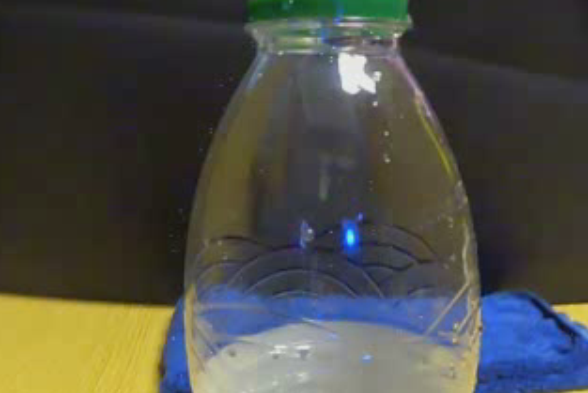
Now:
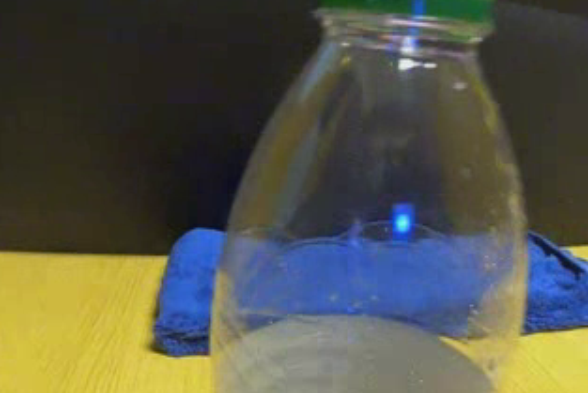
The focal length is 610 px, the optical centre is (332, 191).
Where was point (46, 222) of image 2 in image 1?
[53, 270]
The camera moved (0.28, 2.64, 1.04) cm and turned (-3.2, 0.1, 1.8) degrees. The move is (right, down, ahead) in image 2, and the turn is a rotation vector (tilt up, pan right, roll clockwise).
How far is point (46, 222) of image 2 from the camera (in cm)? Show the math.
Same point in image 1: (53, 270)
Lens distortion: too large to triangulate
Depth by eye ≈ 44.7 cm
